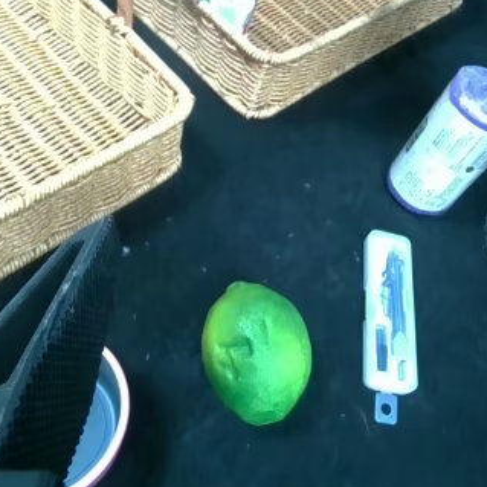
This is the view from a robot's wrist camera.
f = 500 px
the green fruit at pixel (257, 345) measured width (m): 0.070
